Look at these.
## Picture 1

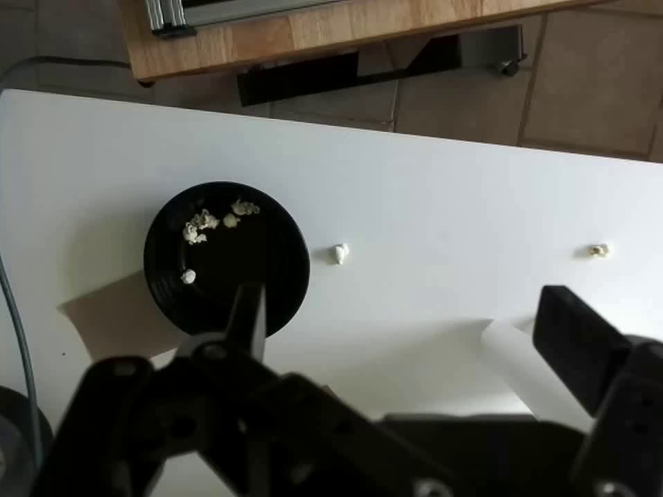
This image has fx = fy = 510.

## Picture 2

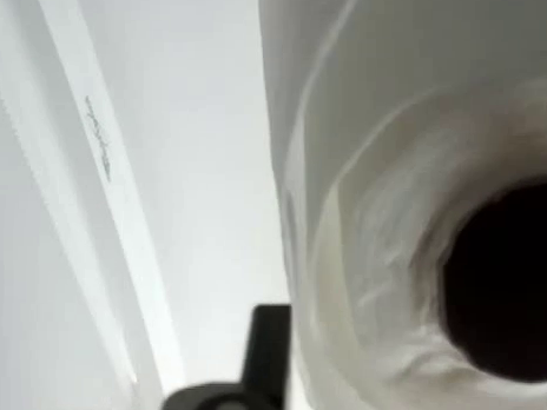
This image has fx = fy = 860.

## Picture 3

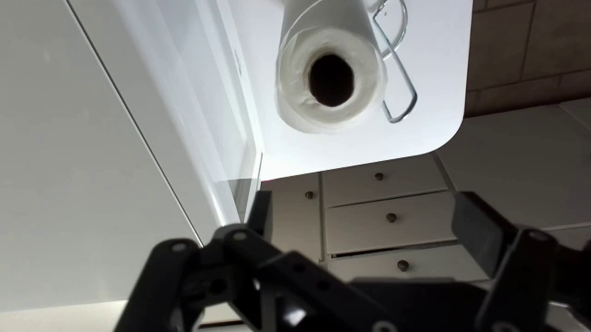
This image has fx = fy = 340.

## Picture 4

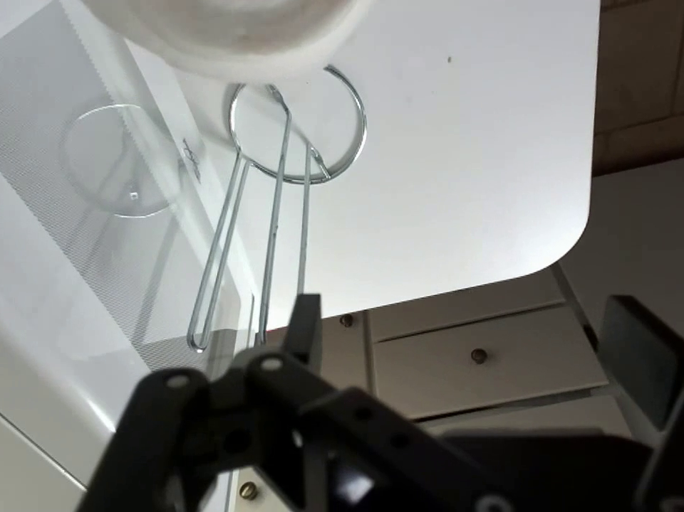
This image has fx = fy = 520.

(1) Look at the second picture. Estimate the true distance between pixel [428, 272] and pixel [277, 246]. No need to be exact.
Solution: 0.32 m
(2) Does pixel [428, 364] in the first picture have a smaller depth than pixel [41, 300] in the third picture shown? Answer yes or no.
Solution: No
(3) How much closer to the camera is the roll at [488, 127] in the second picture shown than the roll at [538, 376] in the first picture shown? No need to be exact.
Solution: 0.32 m
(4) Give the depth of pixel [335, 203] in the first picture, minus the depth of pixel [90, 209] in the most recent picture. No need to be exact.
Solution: 0.25 m
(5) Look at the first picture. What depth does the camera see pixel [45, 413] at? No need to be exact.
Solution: 0.65 m
